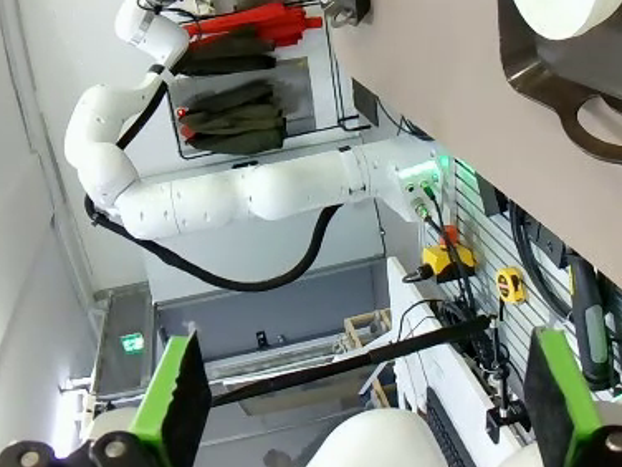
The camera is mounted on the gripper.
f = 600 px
[request] If I'm looking through this camera, how far away is the point at (333, 186)? I need it in feet. Just the number.
[reply] 4
[request] How much distance separates the camera from the point at (523, 229)? I need it in feet. Just the number.
[reply] 3
[request] Report the depth value at the point at (255, 257). I need it in feet. Just the number.
[reply] 15
[request] How far does the point at (298, 72) lie from the point of view of this shot? I need it in feet. Just the number.
[reply] 15
[request] Answer this for the image: the point at (65, 269) closer to the camera than the point at (28, 366)? Yes or no?
[reply] No.
[request] Can you tell if the point at (444, 313) is more than 6 feet away from the camera? Yes or no?
[reply] No.
[request] Judging from the image, how far is the point at (444, 313) from the point at (523, 229)? I need it in feet. Just the number.
[reply] 1
[request] Estimate how far the point at (333, 186) lies from the point at (298, 72) in the physical scene. I need it in feet. Just the number.
[reply] 11
